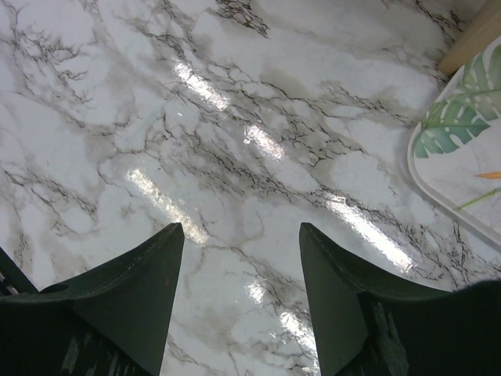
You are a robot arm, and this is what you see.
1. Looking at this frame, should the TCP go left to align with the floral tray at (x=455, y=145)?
no
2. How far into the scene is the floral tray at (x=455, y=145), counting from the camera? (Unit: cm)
28.1 centimetres
